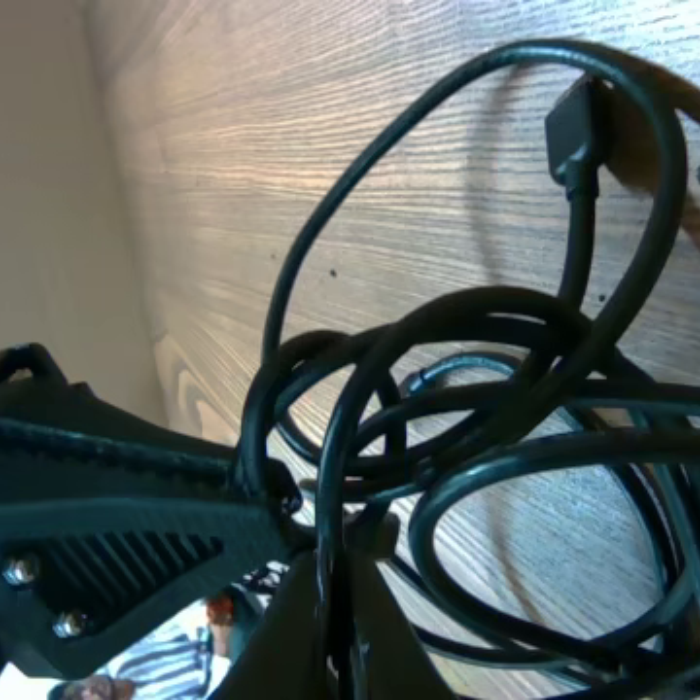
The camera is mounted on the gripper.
### What's the grasp width for the plug?
1.5cm.

### Along its longest axis, how long is the plug?
2.7cm.

